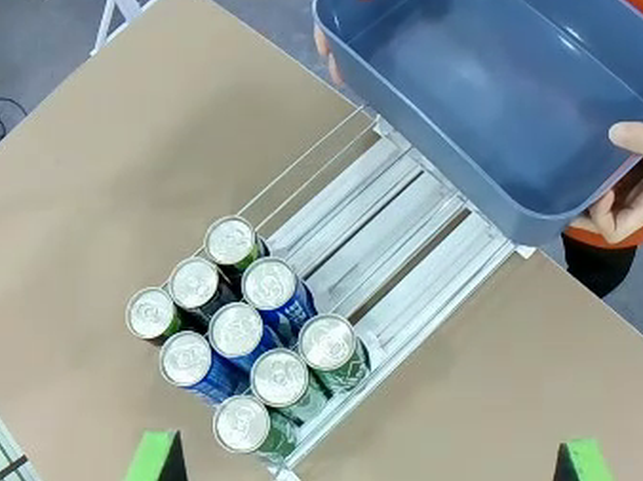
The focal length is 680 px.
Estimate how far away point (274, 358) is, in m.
0.597
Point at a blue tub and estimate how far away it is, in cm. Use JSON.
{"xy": [493, 50], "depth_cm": 60.8}
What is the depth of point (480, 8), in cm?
62.1
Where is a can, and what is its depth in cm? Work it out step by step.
Position in the image: (248, 426)
Edge pixels: (250, 451), (261, 403)
Span in pixels = sqrt((261 - 250)^2 + (451 - 403)^2) = 49 px
Real span ≈ 4.4 cm
Depth = focal length * real span / span in pixels = 680 * 4.4 / 49 = 61.1 cm
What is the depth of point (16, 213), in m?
0.862
